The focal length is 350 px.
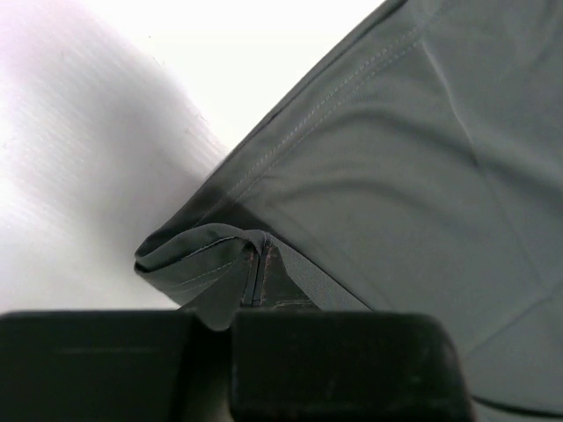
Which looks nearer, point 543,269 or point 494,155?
point 494,155

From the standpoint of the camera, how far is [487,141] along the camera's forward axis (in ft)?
0.695

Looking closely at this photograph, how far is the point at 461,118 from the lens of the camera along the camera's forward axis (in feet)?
0.666

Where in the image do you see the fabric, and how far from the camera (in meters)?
(414, 175), 0.213 meters

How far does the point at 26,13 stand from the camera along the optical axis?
143mm

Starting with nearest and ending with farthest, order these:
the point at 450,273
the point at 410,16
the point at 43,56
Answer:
the point at 43,56 → the point at 410,16 → the point at 450,273

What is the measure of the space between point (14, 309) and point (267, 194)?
157 millimetres

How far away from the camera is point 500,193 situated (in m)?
0.232

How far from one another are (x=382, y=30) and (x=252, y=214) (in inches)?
4.70

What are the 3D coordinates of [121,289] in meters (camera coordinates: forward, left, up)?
(0.202, 0.090, -0.044)

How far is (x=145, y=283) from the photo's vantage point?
204mm

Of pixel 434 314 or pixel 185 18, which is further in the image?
pixel 434 314

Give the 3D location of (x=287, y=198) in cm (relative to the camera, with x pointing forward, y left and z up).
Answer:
(20.1, -0.7, 0.9)

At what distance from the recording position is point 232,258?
20.3cm

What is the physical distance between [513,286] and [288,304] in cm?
26.5

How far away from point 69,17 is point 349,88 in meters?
0.134

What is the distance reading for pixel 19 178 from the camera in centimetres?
16.7

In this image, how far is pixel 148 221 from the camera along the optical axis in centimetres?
18.9
